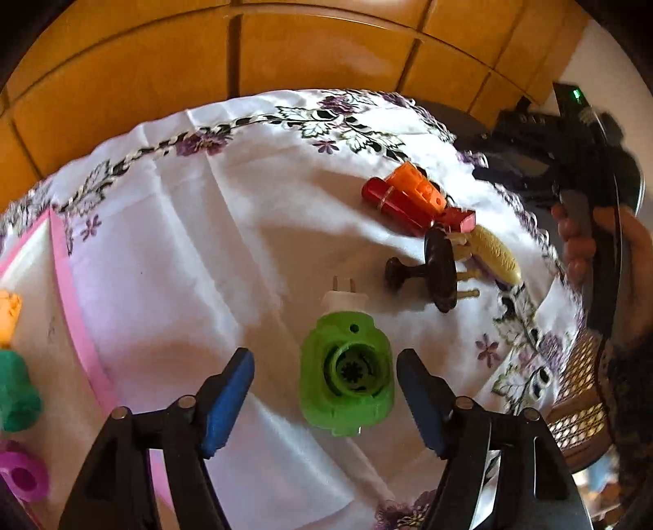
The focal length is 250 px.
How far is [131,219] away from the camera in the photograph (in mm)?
168

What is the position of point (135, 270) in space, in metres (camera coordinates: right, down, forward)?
(-0.144, -0.011, 0.151)

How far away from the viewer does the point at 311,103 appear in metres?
0.301

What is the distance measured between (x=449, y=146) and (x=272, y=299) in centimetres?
37.7

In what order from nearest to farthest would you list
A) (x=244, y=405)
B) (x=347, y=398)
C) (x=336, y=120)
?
(x=347, y=398) → (x=244, y=405) → (x=336, y=120)

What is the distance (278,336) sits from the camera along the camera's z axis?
155 millimetres

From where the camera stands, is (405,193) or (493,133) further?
(405,193)

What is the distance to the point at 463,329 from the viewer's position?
7.21 inches

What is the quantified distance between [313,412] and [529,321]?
24.3 centimetres

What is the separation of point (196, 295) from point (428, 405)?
0.495 ft

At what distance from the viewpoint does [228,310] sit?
6.14 inches

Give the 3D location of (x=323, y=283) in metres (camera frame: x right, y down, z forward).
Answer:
(-0.001, -0.001, 0.179)

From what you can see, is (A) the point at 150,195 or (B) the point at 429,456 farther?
(A) the point at 150,195

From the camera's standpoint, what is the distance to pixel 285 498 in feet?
0.352

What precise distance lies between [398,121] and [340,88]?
0.183 meters

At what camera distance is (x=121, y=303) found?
0.454 feet

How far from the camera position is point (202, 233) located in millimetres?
177

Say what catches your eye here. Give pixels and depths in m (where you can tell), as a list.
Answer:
- orange block (416, 187): 0.211 m
- pink-edged white mat (65, 261)
- white tablecloth (171, 228): 0.173 m
- dark brown knobbed disc (440, 269): 0.153 m
